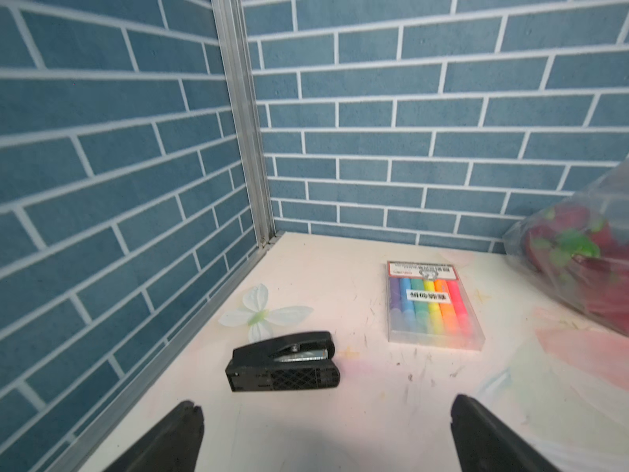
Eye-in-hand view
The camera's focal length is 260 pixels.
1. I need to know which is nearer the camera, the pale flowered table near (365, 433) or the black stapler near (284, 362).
the pale flowered table
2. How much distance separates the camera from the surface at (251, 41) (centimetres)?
45.0 centimetres
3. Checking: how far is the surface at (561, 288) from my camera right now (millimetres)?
296 millimetres
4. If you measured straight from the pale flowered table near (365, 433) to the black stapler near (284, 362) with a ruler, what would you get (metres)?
0.087 metres
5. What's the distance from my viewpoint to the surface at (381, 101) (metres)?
0.417 metres
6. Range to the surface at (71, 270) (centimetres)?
27.3 centimetres
